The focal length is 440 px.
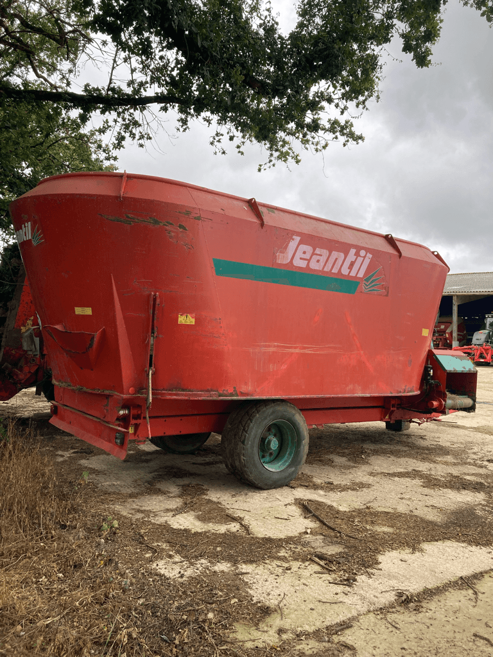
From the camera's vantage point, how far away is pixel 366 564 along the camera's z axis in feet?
9.97

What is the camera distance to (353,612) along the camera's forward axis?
2.49 meters

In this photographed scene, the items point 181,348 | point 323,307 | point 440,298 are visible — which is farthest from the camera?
point 440,298

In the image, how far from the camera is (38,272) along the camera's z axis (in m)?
4.22

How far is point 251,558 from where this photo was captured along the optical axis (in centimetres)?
308

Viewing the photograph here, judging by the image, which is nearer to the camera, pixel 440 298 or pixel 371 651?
pixel 371 651

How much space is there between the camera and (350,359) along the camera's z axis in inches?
198

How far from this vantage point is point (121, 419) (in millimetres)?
3938

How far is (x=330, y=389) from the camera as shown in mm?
4914

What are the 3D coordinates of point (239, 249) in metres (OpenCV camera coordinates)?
(-0.06, -0.75, 4.14)

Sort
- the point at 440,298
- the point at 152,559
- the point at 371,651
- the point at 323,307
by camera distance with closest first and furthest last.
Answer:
the point at 371,651 → the point at 152,559 → the point at 323,307 → the point at 440,298

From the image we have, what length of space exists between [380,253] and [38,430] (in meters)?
5.11

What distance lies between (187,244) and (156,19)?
4.00 meters

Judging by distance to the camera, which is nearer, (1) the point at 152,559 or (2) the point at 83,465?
(1) the point at 152,559

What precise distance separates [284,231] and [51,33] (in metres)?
6.61

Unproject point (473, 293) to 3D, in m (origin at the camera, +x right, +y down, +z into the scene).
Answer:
(13.23, -2.04, 25.62)

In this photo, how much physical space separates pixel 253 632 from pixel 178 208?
3104mm

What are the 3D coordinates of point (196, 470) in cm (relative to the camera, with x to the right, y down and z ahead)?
(-58, 163, 505)

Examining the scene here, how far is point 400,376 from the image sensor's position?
18.6ft

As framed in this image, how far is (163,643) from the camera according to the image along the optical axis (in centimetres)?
214

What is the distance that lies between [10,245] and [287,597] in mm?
6582

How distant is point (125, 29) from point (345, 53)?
3302 millimetres

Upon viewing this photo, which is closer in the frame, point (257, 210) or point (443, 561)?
point (443, 561)
